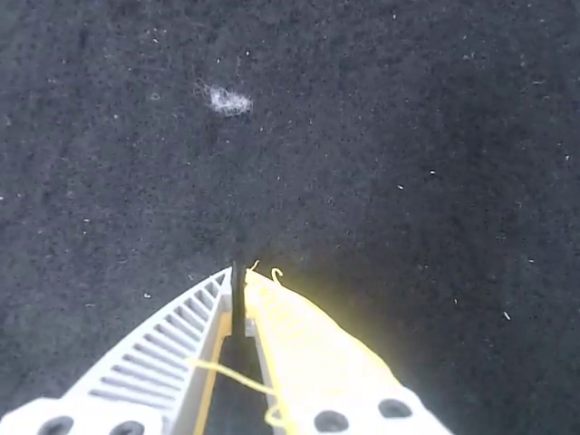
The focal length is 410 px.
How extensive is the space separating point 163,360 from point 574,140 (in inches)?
5.94

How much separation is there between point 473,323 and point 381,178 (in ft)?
0.188

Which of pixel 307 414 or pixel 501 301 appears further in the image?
pixel 501 301

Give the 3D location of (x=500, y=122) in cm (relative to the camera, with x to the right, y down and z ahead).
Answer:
(7.7, -3.1, 14.4)

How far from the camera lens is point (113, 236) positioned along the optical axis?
0.443 ft

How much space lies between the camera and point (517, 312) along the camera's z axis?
0.458 feet

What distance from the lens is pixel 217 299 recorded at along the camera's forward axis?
11.1 centimetres

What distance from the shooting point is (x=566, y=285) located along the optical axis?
14.1 cm

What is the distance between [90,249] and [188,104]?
0.189 feet

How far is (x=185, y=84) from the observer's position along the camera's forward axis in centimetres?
14.0

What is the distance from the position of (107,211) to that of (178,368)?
68 millimetres

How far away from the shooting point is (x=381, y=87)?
143 millimetres

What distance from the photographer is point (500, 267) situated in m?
0.140

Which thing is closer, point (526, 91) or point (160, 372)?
point (160, 372)

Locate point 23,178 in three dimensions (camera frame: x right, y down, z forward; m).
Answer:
(-0.084, -0.011, 0.136)

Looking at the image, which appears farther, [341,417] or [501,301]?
[501,301]

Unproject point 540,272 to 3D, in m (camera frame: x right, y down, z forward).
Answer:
(0.089, 0.020, 0.141)

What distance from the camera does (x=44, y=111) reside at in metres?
0.137

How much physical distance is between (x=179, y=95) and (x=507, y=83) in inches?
4.49

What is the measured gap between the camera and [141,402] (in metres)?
0.079

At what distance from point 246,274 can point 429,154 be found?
0.244 ft
